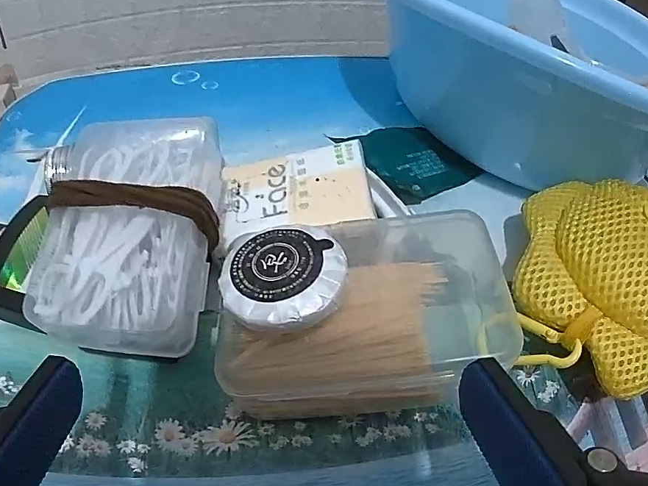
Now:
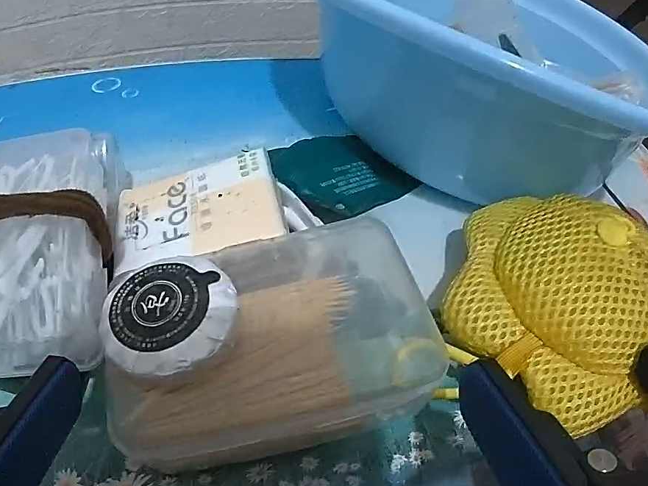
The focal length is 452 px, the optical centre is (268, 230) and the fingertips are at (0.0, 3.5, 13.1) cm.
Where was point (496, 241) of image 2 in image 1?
[555, 223]
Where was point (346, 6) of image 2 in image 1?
[417, 7]
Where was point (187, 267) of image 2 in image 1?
[304, 233]
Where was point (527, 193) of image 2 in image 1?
[577, 178]
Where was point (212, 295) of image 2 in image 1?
[325, 259]
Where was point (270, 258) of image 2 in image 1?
[374, 237]
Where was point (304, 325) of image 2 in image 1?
[401, 298]
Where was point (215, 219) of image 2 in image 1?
[311, 200]
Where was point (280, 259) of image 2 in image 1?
[382, 239]
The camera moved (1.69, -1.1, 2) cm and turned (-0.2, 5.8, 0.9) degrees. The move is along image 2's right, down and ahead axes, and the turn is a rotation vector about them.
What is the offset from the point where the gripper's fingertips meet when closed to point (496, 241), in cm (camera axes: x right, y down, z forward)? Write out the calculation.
Same point in image 1: (555, 223)
Lens distortion: too large to triangulate
Depth ≈ 15.6 cm
Right of the camera ≈ 8.7 cm
Down from the camera ≈ 0.4 cm
From the fingertips = (right, down, depth) - fingertips = (8.7, 0.4, 15.6) - (0.0, 3.5, 13.1) = (8.7, -3.1, 2.5) cm
Would closing now pinch that exact spot? no
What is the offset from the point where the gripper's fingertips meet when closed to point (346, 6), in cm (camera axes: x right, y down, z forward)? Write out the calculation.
Same point in image 1: (417, 7)
Lens distortion: too large to triangulate
Depth ≈ 15.2 cm
Right of the camera ≈ 2.9 cm
Down from the camera ≈ -8.3 cm
From the fingertips = (right, down, depth) - fingertips = (2.9, -8.3, 15.2) - (0.0, 3.5, 13.1) = (2.9, -11.8, 2.1) cm
Would closing now pinch that exact spot? no
